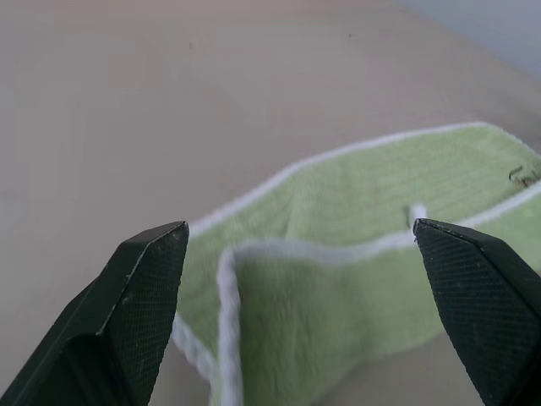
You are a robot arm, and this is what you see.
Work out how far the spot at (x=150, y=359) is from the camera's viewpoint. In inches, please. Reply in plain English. From the viewpoint of this photo, the spot at (x=150, y=359) is 2.8 in away.
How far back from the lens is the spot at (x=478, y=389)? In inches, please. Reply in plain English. The distance between the lens and the spot at (x=478, y=389) is 2.9 in.
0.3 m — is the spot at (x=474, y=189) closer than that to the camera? yep
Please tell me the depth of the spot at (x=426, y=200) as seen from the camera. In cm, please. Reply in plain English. The z-distance from the camera to the spot at (x=426, y=200) is 23.1 cm.
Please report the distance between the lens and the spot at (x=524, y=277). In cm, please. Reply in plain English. The distance from the camera to the spot at (x=524, y=277) is 6.5 cm.
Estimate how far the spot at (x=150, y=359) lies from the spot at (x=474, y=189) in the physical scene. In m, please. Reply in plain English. The vector from the spot at (x=474, y=189) to the spot at (x=150, y=359) has a length of 0.259 m.
